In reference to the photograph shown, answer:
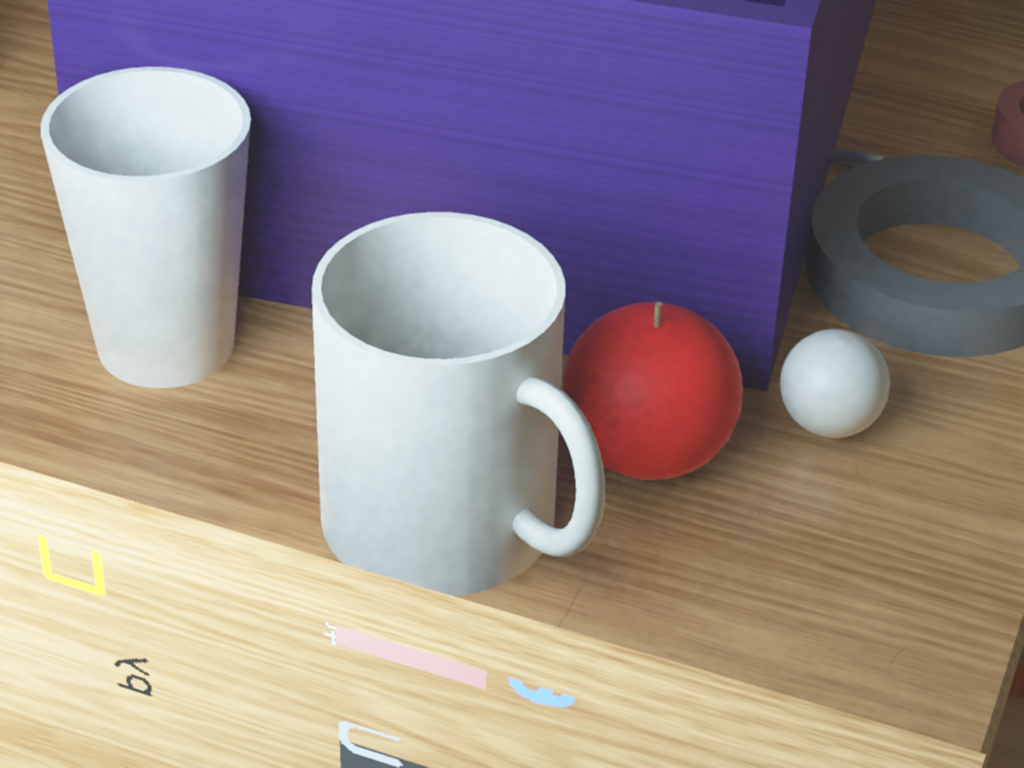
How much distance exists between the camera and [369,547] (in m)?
0.842

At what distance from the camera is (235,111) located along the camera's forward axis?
2.966ft

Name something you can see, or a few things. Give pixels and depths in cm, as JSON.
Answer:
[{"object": "mug", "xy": [446, 429], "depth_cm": 79.7}, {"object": "cup", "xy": [156, 225], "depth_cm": 87.4}]

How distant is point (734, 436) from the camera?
92.2cm

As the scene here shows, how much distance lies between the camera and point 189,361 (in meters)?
0.930

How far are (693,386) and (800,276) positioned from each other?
162 mm

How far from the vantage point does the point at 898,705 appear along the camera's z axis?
0.812 metres

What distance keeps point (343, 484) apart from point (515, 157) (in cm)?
15.6

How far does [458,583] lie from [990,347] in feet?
0.863

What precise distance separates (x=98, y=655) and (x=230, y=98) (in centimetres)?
35.3

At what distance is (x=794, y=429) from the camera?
0.926 m

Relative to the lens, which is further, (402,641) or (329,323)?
(329,323)

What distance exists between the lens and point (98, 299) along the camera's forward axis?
911 mm

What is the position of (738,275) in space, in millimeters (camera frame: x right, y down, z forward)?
(89, -43, 911)

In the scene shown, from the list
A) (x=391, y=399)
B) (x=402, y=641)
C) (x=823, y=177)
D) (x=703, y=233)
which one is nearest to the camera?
(x=402, y=641)

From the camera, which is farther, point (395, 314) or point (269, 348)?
point (269, 348)

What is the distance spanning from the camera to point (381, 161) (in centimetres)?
92.2

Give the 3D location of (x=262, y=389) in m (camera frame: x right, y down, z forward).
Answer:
(-0.101, 0.002, 0.937)
